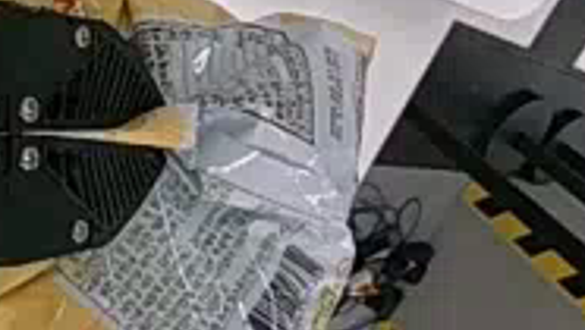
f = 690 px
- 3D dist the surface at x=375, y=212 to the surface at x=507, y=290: 0.51 meters
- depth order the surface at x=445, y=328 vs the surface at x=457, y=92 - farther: The surface at x=445, y=328
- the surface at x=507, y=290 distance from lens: 2.11 meters
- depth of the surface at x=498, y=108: 2.07 meters
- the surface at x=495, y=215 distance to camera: 2.17 meters
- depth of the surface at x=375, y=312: 2.28 meters
